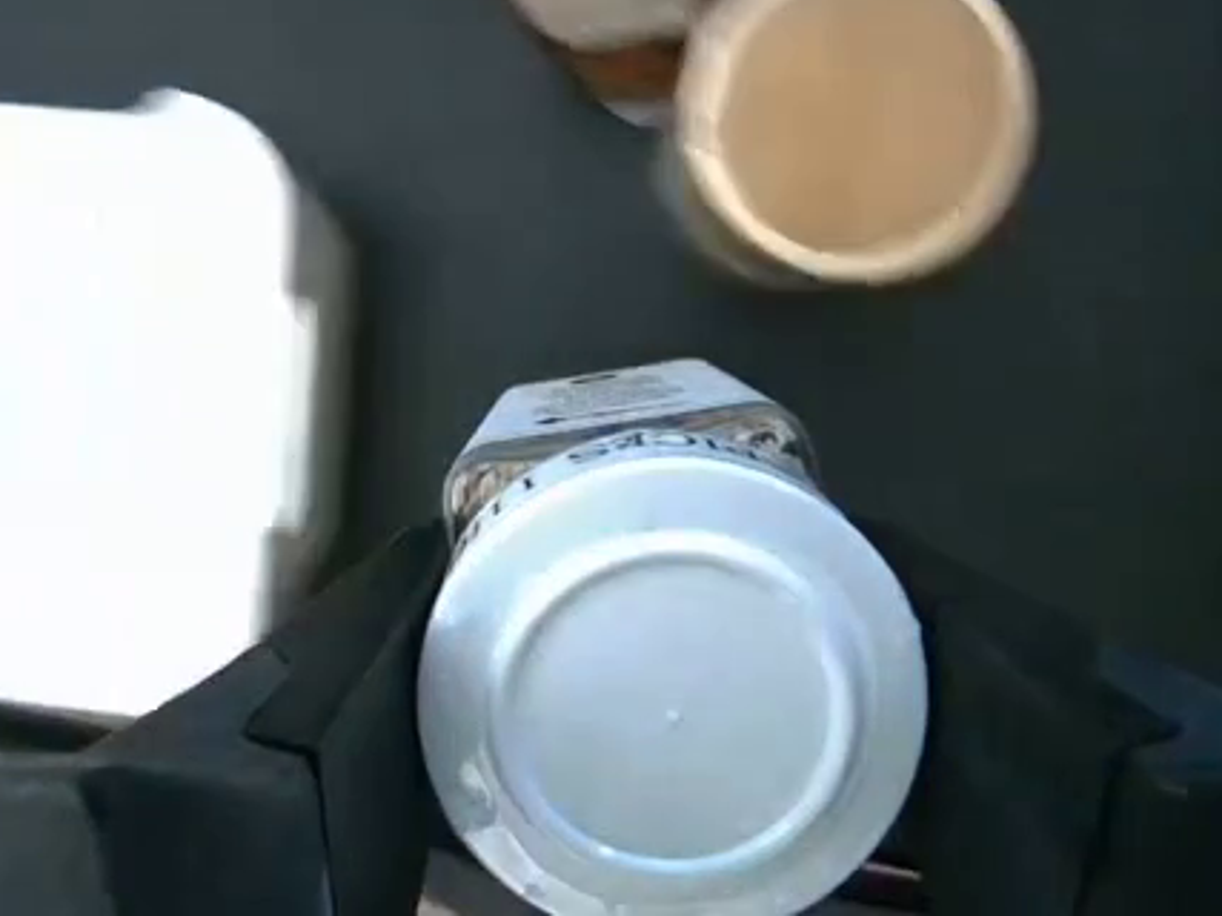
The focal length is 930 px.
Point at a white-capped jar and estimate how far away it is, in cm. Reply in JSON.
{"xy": [668, 694], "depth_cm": 8.1}
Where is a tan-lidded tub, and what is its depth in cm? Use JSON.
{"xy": [857, 104], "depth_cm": 16.4}
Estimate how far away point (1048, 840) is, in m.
0.063
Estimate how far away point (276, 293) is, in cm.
21.3
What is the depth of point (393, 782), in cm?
7.6
